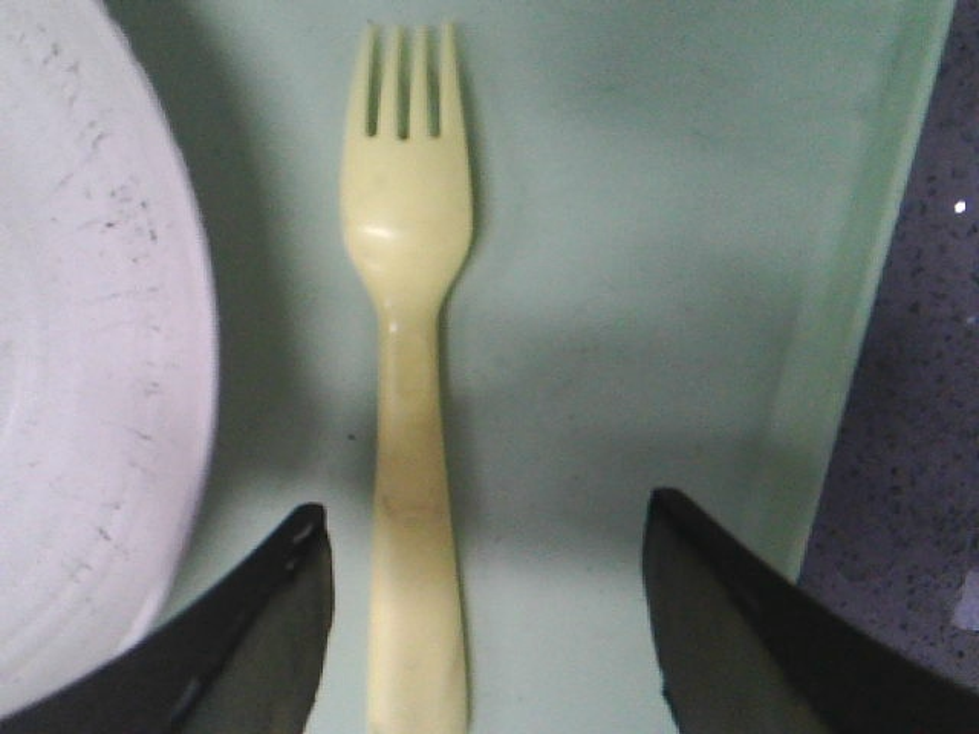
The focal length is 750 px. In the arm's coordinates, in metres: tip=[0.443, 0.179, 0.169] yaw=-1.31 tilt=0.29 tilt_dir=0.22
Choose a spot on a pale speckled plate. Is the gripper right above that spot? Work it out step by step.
Pale speckled plate: at (107, 298)
Going straight down, the gripper lands at: (499, 480)
Error right in the picture ≈ -0.076 m
Error up in the picture ≈ 0.041 m
Picture right, in the arm's axes = (cos(yaw), sin(yaw)) = (cos(-1.31), sin(-1.31)) = (0.258, -0.966)
Picture up, in the arm's axes = (-sin(yaw), cos(yaw)) = (0.966, 0.258)
Move = error right · picture right + error up · picture up = -0.076 · (0.258, -0.966) + 0.041 · (0.966, 0.258) = (0.020, 0.084) m
Goal = tip + move = (0.443, 0.179) + (0.020, 0.084) = (0.463, 0.263) m
Distance to move = √(0.020² + 0.084²) = 0.086 m
Lined up (within 0.02 m)? 0.086 ≥ 0.02, so no
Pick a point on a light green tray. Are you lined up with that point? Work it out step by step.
Light green tray: at (692, 164)
Going straight down, the gripper lands at: (499, 480)
Error right in the picture ≈ 0.043 m
Error up in the picture ≈ 0.067 m
Picture right, in the arm's axes = (cos(yaw), sin(yaw)) = (cos(-1.31), sin(-1.31)) = (0.258, -0.966)
Picture up, in the arm's axes = (-sin(yaw), cos(yaw)) = (0.966, 0.258)
Move = error right · picture right + error up · picture up = 0.043 · (0.258, -0.966) + 0.067 · (0.966, 0.258) = (0.076, -0.024) m
Goal = tip + move = (0.443, 0.179) + (0.076, -0.024) = (0.519, 0.155) m
Distance to move = √(0.076² + (-0.024)²) = 0.080 m
Lined up (within 0.02 m)? 0.080 ≥ 0.02, so no
